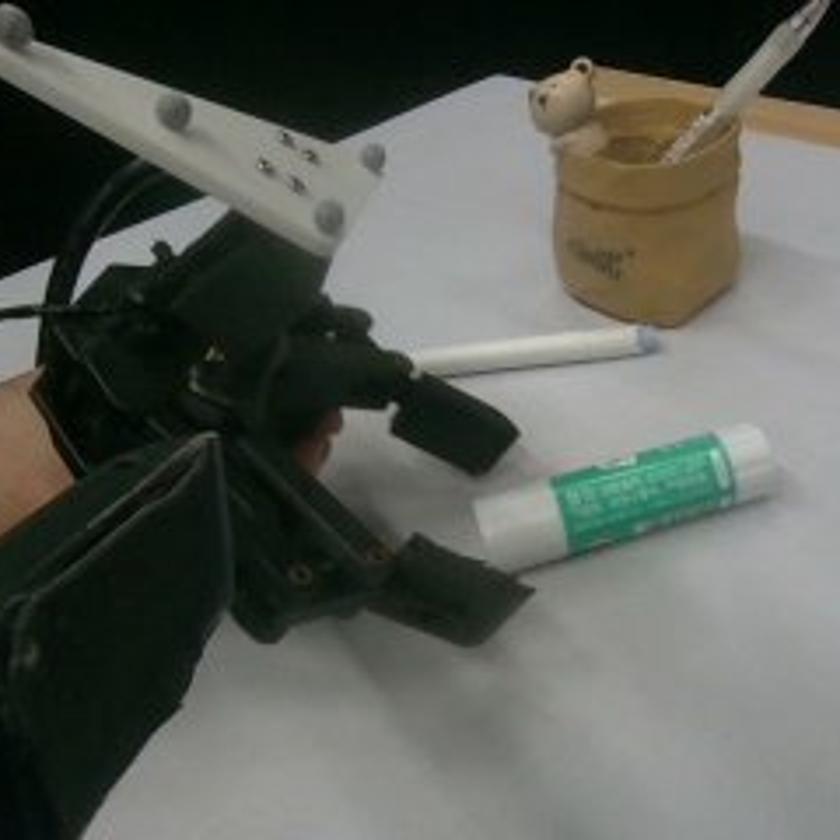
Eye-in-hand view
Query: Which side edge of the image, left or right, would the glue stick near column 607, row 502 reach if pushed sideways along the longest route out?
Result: left
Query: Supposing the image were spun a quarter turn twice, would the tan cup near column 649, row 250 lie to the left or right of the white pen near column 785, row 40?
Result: right
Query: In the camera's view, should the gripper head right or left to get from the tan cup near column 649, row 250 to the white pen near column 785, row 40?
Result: right
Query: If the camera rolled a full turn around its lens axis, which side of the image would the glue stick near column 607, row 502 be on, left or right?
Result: right
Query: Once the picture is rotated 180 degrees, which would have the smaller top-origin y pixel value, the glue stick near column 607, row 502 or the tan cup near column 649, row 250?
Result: the glue stick
